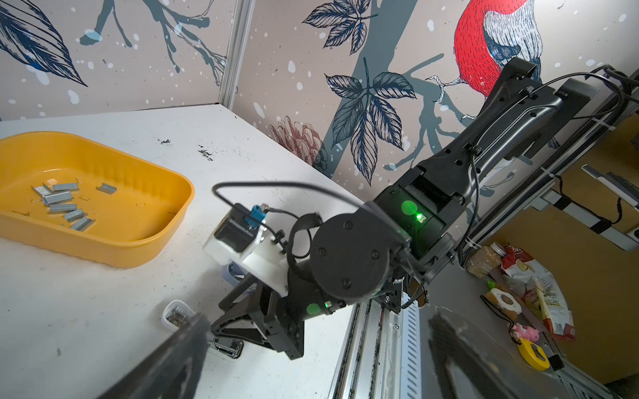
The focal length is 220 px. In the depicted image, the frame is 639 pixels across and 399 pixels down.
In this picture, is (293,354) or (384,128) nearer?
(293,354)

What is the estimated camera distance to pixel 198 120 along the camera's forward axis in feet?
2.293

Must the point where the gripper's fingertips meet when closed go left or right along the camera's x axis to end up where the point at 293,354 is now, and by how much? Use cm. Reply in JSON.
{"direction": "left", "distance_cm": 2.3}

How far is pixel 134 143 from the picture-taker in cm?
50.7

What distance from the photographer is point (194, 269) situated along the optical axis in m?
0.357

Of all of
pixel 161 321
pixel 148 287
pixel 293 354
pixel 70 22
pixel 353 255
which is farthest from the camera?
pixel 70 22

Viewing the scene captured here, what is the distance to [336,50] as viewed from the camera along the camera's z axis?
678mm

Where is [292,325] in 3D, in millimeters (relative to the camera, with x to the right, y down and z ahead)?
(-26, 123, 226)

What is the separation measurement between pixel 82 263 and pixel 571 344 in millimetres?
1136

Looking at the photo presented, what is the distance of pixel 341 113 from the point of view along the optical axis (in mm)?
749

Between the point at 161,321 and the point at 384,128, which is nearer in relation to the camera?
the point at 161,321

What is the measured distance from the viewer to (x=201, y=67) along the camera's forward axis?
2.433 ft

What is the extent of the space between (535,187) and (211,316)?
82.8cm

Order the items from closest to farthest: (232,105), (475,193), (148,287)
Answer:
(475,193)
(148,287)
(232,105)

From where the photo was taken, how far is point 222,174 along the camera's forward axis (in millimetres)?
560

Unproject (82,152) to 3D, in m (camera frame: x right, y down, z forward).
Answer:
(-0.392, -0.065, 0.374)

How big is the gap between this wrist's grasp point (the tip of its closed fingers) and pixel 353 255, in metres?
0.072

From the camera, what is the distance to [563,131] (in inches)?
22.55

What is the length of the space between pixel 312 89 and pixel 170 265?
629 millimetres

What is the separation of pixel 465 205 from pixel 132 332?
0.400m

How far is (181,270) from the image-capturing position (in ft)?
1.143

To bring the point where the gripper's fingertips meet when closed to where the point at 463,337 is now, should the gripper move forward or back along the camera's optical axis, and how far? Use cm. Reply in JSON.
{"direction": "back", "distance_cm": 1.8}

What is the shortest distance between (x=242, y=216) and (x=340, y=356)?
287 millimetres

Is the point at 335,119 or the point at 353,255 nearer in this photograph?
the point at 353,255

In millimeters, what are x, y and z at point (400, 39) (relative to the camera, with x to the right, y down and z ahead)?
(224, -391, 608)

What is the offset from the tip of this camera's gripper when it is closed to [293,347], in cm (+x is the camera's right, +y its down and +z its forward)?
(-2.3, 8.7, 12.2)

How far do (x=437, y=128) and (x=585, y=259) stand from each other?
20.63 inches
